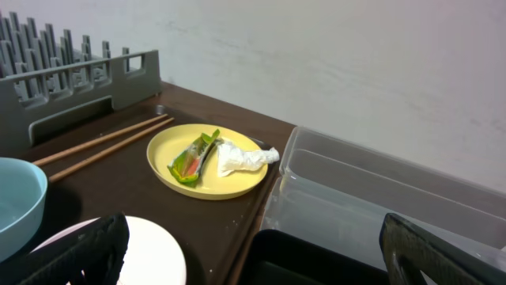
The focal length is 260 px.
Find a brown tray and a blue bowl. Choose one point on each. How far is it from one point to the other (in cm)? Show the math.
Brown tray: pixel (116, 186), depth ~ 32.6 cm
Blue bowl: pixel (24, 179), depth ~ 26.2 cm
Difference in the image plane ~ 6.5 cm
Depth difference = 32.6 - 26.2 = 6.4 cm
Distance = sqrt(difference in the image plane**2 + depth difference**2) = sqrt(6.5**2 + 6.4**2) = 9.1 cm
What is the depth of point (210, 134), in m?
0.467
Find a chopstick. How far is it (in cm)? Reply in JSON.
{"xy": [80, 147], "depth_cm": 37.1}
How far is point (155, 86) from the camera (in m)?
0.582
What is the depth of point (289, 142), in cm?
31.4
